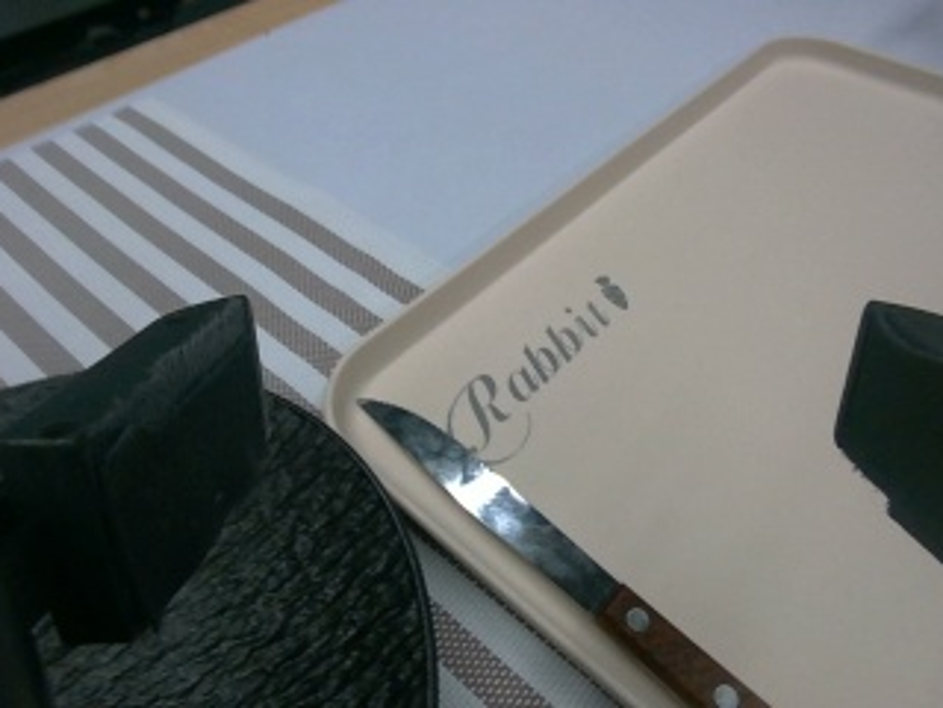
Prompt: Which vertical line of a 3x3 composition grid lies farther from the plate at pixel column 296, row 626: left or right?
Response: Right

Prompt: If the blade and the metal rivet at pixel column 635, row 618 swapped places, on which side of the blade would the metal rivet then be in the image, left or right?
Response: Left

Prompt: After a 180-degree roll of the camera about its lens axis, is the metal rivet pictured to the right or left of the blade?
Response: Left

